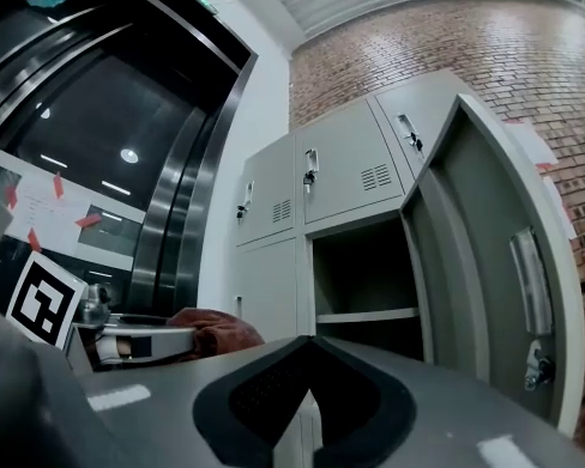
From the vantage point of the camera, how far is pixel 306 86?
64.99 inches

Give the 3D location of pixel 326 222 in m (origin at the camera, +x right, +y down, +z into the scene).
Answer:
(0.085, -0.031, 0.449)

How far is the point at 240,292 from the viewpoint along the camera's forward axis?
55.4 centimetres

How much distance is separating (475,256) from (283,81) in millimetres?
2411

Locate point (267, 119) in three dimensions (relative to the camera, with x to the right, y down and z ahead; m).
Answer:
(-0.191, -0.837, 1.222)

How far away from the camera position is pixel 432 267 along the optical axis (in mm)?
249

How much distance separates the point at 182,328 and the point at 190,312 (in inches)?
1.12

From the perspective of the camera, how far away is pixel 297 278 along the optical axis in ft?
1.458

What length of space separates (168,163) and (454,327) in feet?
3.572

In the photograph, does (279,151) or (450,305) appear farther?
(279,151)

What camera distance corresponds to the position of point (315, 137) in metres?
0.590

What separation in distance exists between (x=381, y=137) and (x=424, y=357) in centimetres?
53.1

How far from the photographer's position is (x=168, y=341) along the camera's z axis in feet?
0.469

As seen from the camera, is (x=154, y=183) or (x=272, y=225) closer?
(x=272, y=225)

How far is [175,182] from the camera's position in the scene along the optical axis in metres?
0.767

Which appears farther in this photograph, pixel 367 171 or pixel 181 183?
pixel 181 183

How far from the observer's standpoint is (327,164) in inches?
20.22

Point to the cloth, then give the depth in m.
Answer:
[218, 333], 0.146 m
